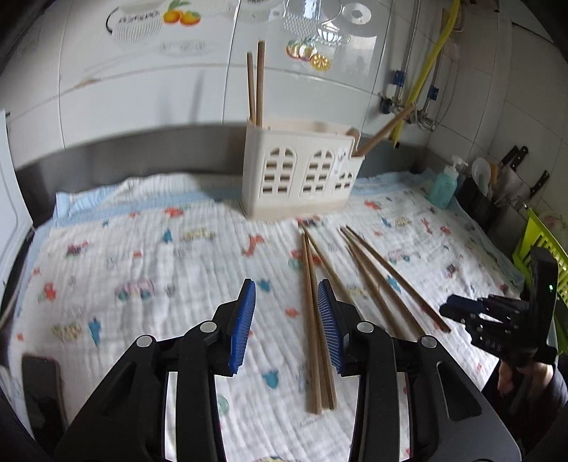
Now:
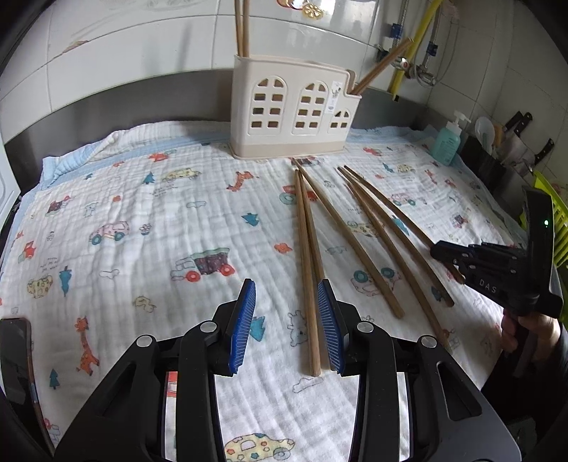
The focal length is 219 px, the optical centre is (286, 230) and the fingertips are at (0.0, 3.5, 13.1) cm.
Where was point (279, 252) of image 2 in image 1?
[289, 316]
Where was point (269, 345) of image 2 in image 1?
[282, 392]
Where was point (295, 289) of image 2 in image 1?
[303, 348]
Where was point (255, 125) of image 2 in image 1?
[266, 190]
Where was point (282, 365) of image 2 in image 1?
[292, 406]
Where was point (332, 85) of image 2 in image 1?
[338, 151]
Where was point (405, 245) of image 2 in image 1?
[397, 304]
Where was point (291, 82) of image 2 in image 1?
[301, 151]
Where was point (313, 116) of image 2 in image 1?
[319, 180]
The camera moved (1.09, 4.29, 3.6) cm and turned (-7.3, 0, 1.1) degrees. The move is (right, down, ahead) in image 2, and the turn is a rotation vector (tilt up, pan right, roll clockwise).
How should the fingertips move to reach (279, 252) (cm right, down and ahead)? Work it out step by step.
In image 1: (289, 316)
Lens distortion: too large to triangulate
Depth by eye ≈ 19.3 cm
Right of the camera = (x - centre x) × depth / focal length = (279 - 286) × 19.3 / 219 = -0.6 cm
Down from the camera = (y - centre y) × depth / focal length = (252 - 230) × 19.3 / 219 = 1.9 cm
Offset = (right, down, depth) - fingertips = (-0.6, 1.9, 19.3) - (0.0, 3.5, 13.1) = (-0.6, -1.6, 6.2) cm
Would the fingertips close on that exact spot? no
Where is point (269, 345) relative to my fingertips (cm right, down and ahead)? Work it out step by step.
In image 1: (282, 392)
Lens distortion: too large to triangulate
Depth by eye ≈ 13.7 cm
Right of the camera ≈ -1.2 cm
Down from the camera ≈ 8.1 cm
Offset = (right, down, depth) - fingertips = (-1.2, 8.1, 13.7) - (0.0, 3.5, 13.1) = (-1.2, 4.6, 0.6) cm
Would the fingertips close on that exact spot? no
